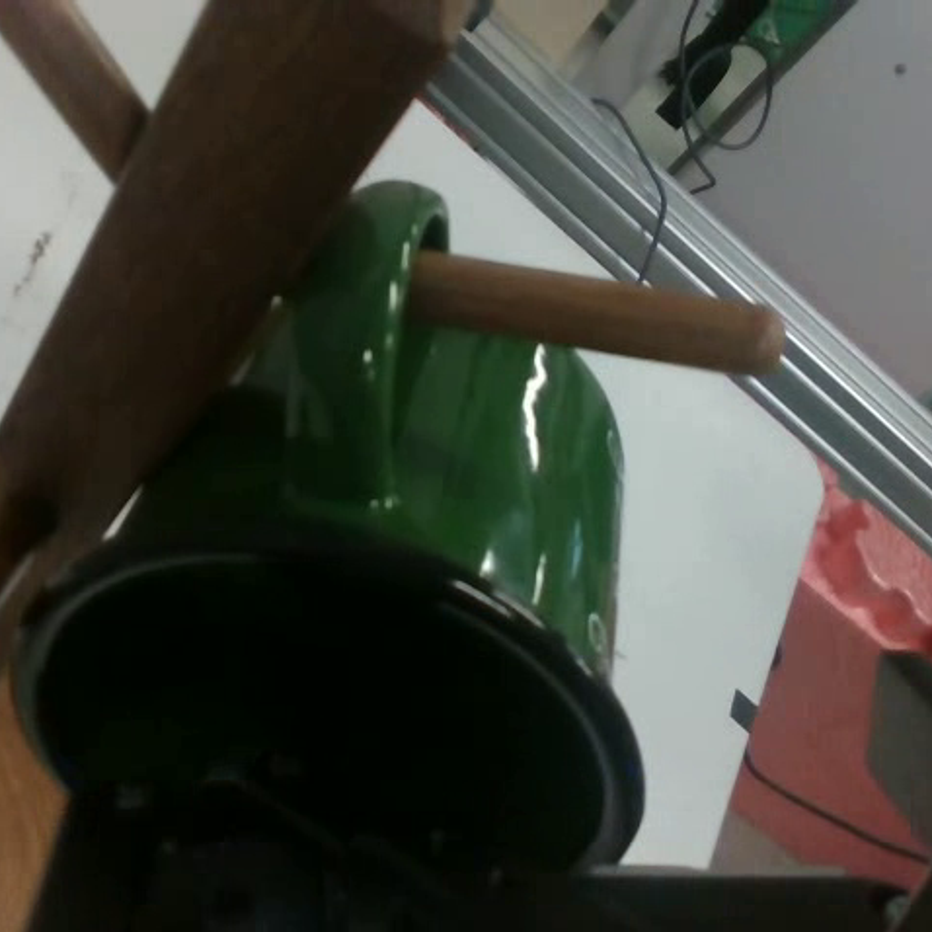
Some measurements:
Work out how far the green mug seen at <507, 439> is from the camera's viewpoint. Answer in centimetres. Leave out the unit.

16.9

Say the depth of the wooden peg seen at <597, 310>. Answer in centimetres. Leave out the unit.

15.0

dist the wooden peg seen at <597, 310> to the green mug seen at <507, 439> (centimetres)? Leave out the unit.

2.7

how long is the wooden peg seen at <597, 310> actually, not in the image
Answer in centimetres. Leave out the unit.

4.7

